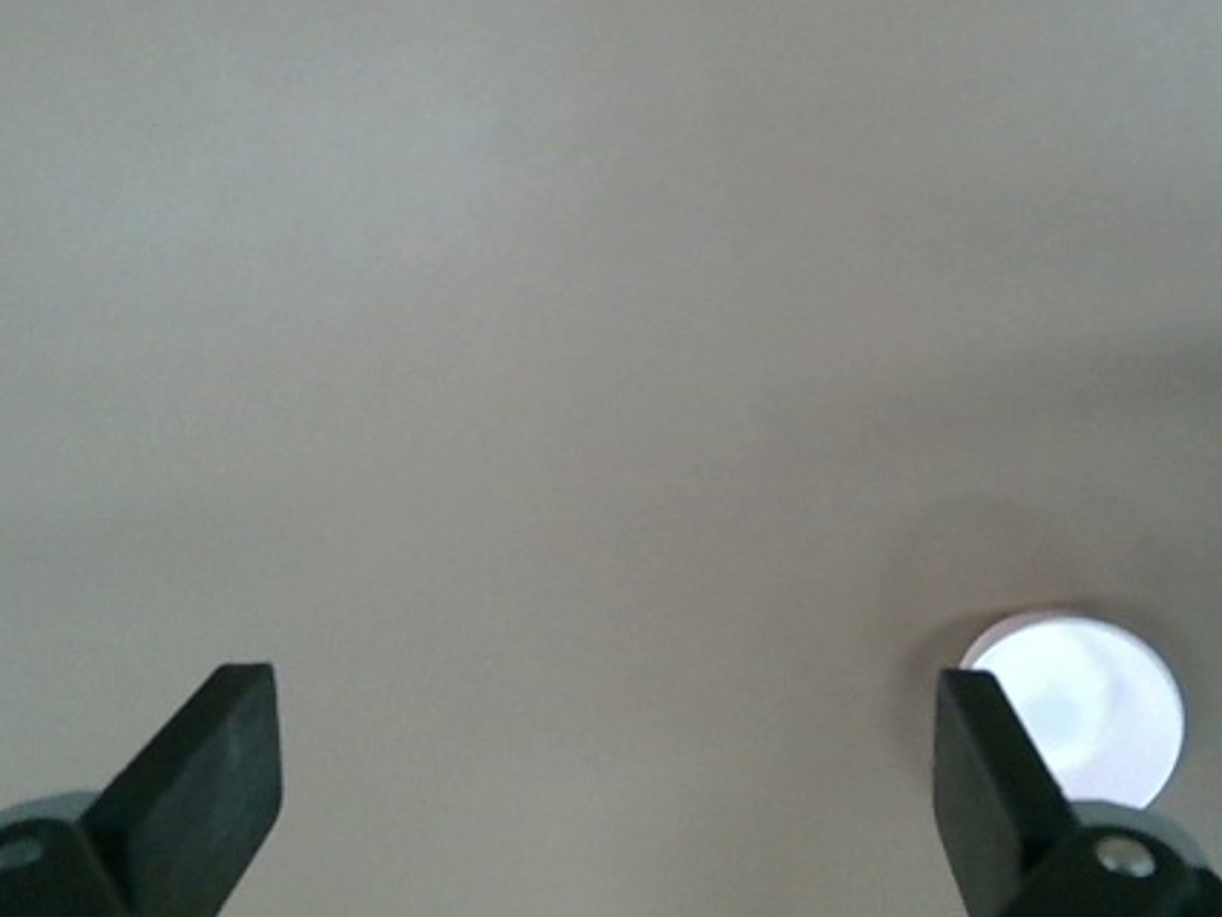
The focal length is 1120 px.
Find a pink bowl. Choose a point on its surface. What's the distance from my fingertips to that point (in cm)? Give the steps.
Where the fingertips would meet: pixel (606, 735), depth ≈ 16.4 cm
Pink bowl: pixel (1076, 699), depth ≈ 60.0 cm
Ahead = object depth - fingertip depth = 60.0 - 16.4 = 43.6 cm
Right of the fingertips ≈ 22.7 cm
Down from the fingertips ≈ 14.6 cm
Total distance = sqrt(ahead^2 + right^2 + down^2) = sqrt(43.6^2 + 22.7^2 + 14.6^2) = 51.3 cm
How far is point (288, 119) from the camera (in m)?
0.59
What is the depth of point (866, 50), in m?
0.57
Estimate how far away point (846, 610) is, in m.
0.61
